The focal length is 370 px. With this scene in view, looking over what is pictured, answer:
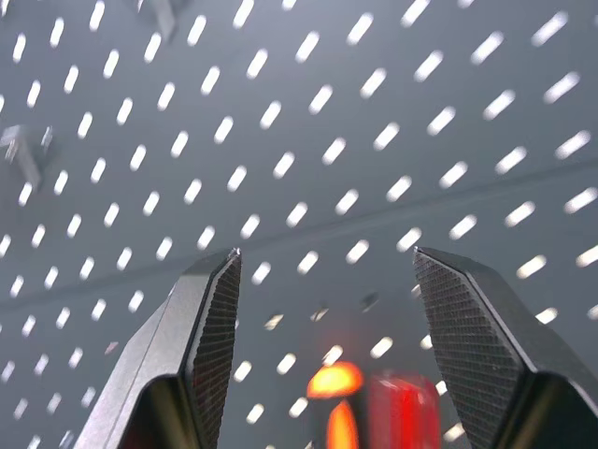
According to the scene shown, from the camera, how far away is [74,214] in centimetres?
18.3

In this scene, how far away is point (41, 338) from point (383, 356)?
0.572 feet

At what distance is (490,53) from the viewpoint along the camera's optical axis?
14.7 centimetres

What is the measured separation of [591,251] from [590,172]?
3.1 cm

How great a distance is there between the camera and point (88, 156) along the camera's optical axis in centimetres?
18.0

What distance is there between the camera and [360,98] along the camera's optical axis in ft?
0.513

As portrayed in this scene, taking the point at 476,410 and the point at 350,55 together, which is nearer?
the point at 476,410

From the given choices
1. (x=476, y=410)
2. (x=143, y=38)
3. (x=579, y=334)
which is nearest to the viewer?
(x=476, y=410)

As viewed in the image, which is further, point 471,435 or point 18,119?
point 18,119

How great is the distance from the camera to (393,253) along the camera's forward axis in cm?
15.8

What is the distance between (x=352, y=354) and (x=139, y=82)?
160 mm

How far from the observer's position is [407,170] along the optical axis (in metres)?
0.156

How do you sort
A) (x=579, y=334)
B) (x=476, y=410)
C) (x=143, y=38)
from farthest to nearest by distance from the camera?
1. (x=143, y=38)
2. (x=579, y=334)
3. (x=476, y=410)

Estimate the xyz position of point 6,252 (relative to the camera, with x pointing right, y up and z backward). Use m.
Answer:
(-0.155, -0.014, -0.192)

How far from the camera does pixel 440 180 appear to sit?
6.04 inches

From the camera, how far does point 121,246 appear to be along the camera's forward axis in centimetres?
18.0

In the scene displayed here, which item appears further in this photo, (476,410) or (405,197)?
(405,197)

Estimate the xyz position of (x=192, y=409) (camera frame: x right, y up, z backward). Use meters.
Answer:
(-0.018, -0.031, -0.062)

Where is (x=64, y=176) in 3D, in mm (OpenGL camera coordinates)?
(-117, 25, -182)

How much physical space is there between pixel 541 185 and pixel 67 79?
8.66 inches

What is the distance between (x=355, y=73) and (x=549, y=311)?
12.7 cm

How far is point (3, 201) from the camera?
7.48 inches
